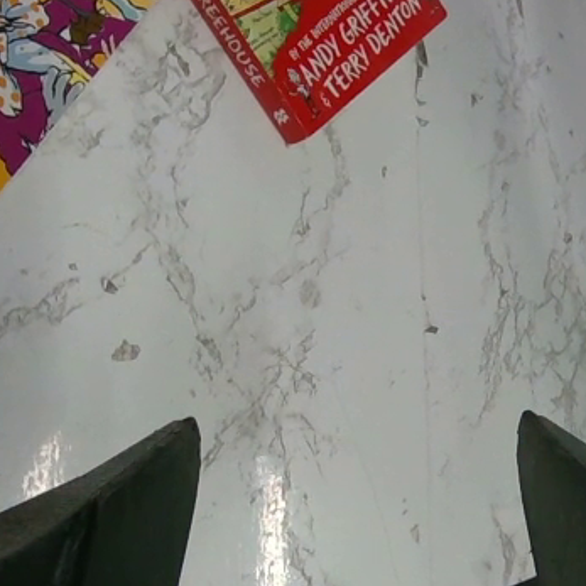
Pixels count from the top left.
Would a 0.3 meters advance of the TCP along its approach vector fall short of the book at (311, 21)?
no
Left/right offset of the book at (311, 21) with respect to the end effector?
0.022 meters left
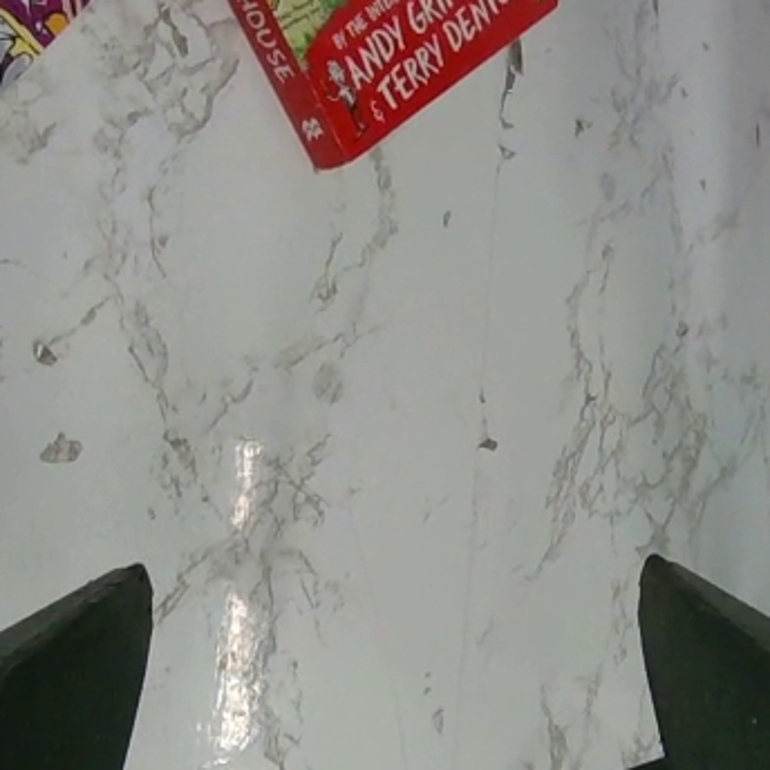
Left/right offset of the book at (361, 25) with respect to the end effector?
0.011 meters left
